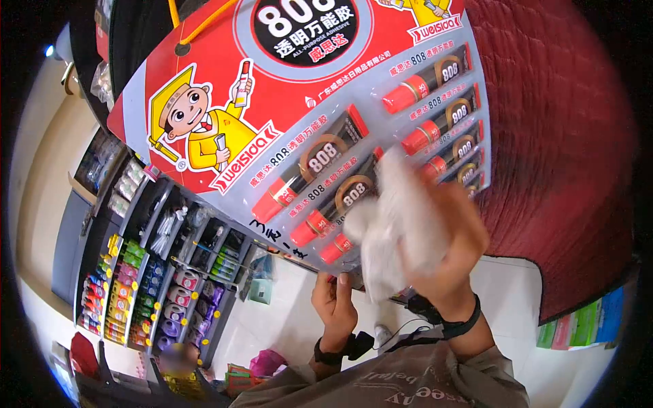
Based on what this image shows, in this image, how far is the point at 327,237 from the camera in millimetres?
205

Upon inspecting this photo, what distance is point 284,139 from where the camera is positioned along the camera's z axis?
0.135m

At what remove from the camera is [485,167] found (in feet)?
0.717

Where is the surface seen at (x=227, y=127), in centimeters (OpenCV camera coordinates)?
(-6.3, -5.1, 11.4)

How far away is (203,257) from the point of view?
2.020 meters

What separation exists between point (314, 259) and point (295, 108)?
0.144 metres

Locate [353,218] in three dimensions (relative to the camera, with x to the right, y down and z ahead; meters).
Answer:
(0.021, 0.007, 0.171)

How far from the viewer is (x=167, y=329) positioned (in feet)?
4.522

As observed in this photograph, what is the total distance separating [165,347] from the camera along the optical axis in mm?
1313

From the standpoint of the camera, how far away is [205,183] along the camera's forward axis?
0.127 meters

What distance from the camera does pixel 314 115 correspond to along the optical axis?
0.437ft

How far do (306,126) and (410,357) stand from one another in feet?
1.360

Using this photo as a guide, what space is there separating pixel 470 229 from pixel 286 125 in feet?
0.484

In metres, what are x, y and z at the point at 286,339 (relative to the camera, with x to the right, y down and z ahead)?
(-0.355, 1.110, 1.525)

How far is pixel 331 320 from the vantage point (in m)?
0.253
